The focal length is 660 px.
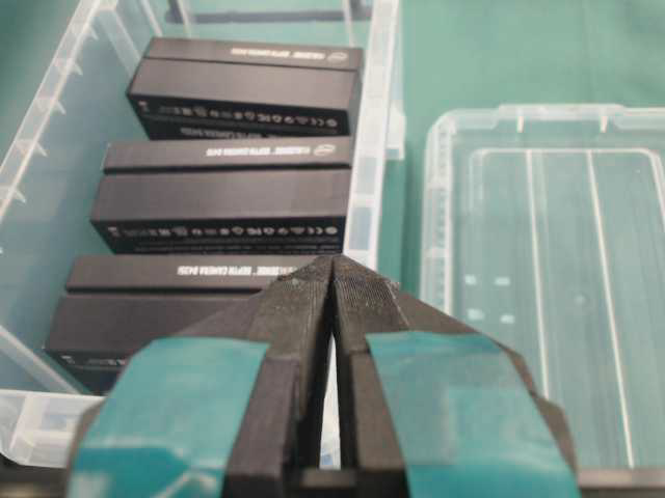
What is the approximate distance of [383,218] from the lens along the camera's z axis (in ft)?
1.62

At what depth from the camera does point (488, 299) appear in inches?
17.60

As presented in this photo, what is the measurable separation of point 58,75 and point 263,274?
0.542 feet

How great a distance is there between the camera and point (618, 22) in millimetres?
584

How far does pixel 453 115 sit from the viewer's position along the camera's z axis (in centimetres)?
52.3

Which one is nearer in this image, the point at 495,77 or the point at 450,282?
the point at 450,282

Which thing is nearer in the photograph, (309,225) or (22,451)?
(22,451)

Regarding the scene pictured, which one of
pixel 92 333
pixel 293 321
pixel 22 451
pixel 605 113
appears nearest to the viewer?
pixel 293 321

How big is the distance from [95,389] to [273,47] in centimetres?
23.9

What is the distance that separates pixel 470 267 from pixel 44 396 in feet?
0.95

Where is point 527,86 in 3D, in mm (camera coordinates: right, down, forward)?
(173, -132, 553)

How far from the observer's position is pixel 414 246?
18.78 inches

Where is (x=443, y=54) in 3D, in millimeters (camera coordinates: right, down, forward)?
(108, -168, 585)

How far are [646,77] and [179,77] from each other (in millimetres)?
382

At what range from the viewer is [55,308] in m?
0.34

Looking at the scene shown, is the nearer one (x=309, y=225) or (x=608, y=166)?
(x=309, y=225)

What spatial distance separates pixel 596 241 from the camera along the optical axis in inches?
18.21

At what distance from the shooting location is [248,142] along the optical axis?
1.268ft

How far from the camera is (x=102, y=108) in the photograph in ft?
1.34

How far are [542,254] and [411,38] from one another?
0.25m

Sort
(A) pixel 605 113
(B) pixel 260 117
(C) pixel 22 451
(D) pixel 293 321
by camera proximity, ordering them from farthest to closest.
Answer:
1. (A) pixel 605 113
2. (B) pixel 260 117
3. (C) pixel 22 451
4. (D) pixel 293 321

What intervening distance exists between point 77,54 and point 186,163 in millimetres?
91

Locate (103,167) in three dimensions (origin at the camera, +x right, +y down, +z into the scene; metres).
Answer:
(-0.127, -0.045, 0.385)
